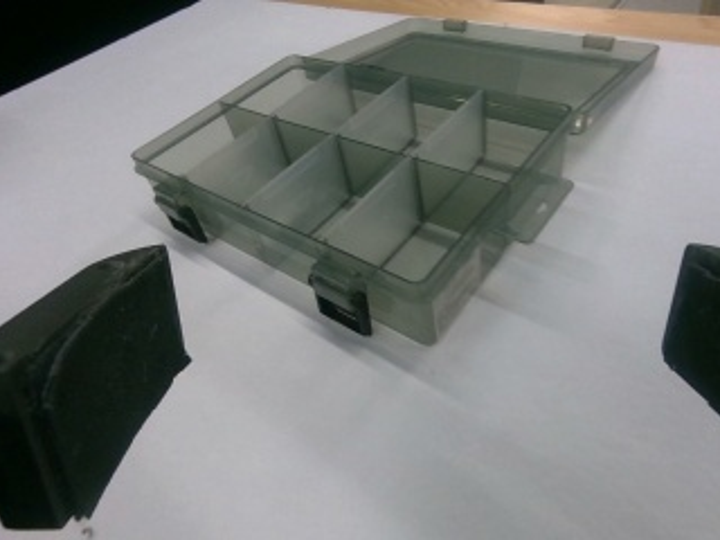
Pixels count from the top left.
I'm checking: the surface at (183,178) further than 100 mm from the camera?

yep

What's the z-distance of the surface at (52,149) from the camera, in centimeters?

39.2 cm

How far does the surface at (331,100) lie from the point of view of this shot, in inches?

12.0 in

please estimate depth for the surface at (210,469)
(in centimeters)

18.2 cm

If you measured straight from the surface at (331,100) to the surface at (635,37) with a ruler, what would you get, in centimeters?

25.6 cm

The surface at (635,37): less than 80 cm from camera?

yep

